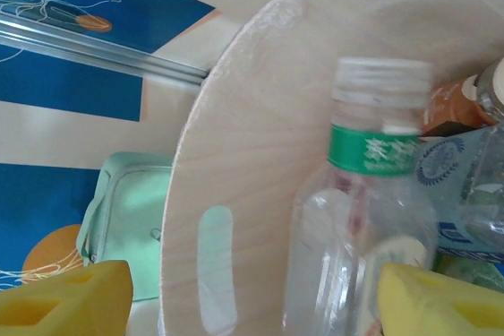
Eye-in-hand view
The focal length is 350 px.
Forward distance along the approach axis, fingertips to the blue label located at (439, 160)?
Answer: about 84 millimetres
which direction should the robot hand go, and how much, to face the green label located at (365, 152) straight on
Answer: 46 millimetres to the right, 7 millimetres up
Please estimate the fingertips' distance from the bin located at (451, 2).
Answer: about 136 millimetres
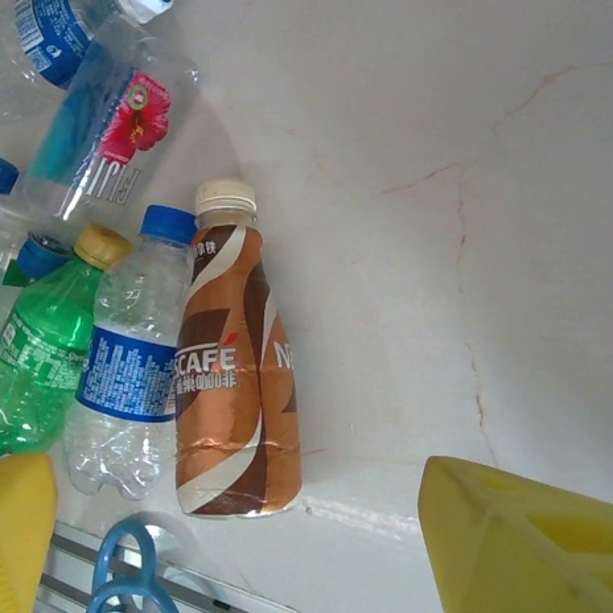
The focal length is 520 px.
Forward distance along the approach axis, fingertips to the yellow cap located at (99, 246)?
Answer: about 202 millimetres
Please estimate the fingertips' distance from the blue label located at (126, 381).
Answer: about 176 millimetres
